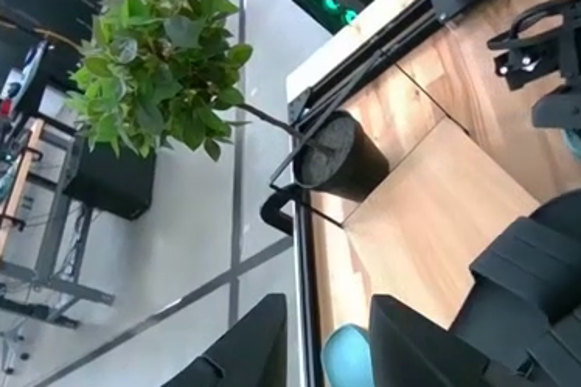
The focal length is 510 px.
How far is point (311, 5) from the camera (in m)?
2.292
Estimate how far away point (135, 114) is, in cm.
49.8
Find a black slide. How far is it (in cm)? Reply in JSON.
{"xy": [564, 251], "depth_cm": 40.0}
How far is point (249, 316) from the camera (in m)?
0.093
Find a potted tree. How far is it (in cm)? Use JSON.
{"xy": [157, 73], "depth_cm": 48.4}
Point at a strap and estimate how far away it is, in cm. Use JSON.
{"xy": [533, 261], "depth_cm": 41.4}
